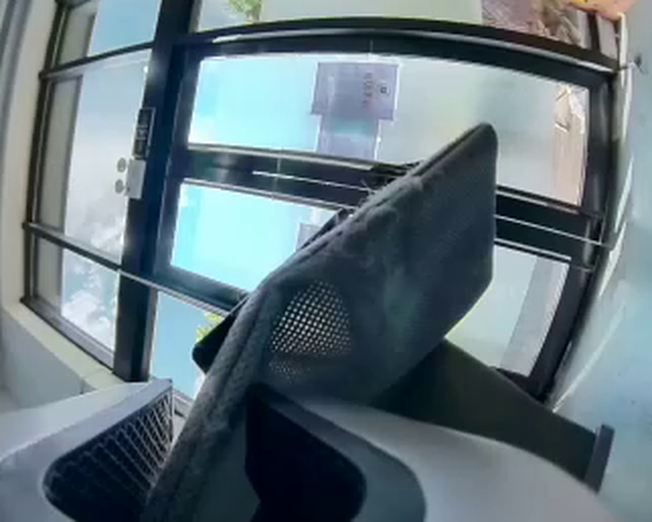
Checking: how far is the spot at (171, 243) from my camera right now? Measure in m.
Somewhere near 1.928 m.
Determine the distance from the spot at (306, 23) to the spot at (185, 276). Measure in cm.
Looks like 180.6 cm.
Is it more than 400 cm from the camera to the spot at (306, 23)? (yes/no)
no
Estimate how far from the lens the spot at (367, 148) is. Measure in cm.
Depth: 160.1 cm.
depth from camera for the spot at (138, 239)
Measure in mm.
1896 mm, roughly.
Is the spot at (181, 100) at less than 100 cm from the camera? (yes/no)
no
